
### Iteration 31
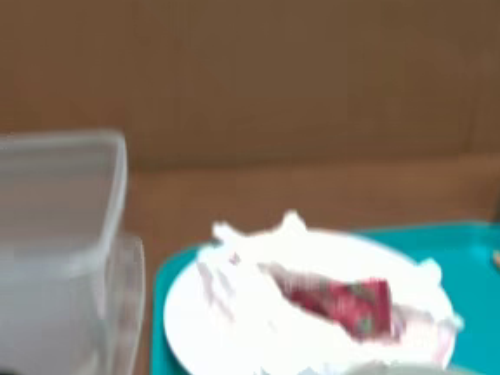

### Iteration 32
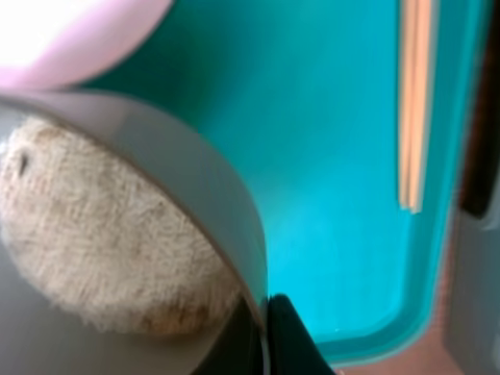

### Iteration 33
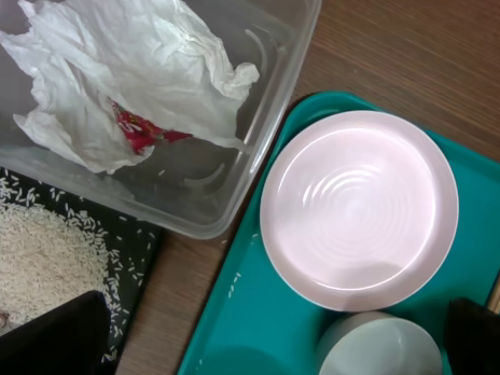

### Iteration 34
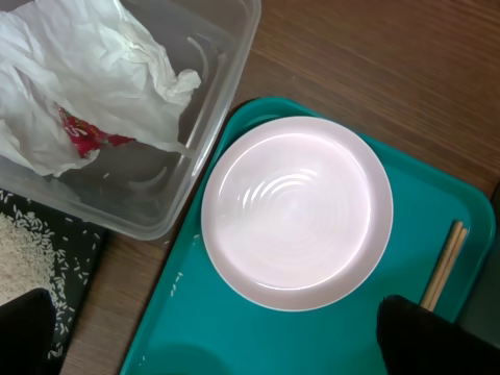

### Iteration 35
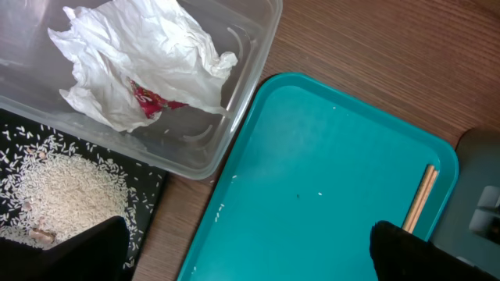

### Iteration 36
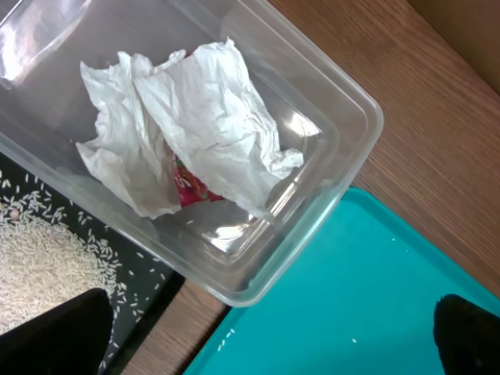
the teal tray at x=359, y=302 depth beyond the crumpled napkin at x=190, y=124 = 7 cm
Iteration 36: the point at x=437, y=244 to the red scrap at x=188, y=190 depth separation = 9 cm
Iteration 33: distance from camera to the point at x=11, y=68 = 32 cm
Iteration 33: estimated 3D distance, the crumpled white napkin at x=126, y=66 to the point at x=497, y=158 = 35 cm
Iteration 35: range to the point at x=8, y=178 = 30 cm
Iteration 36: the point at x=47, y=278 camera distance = 32 cm
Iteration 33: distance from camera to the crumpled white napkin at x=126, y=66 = 27 cm
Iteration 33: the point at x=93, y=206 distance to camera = 33 cm
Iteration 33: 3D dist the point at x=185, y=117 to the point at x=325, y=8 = 17 cm
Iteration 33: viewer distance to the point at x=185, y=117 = 27 cm
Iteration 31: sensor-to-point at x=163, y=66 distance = 58 cm
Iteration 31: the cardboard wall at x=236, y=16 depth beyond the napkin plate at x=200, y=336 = 21 cm
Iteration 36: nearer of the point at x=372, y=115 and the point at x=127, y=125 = the point at x=372, y=115
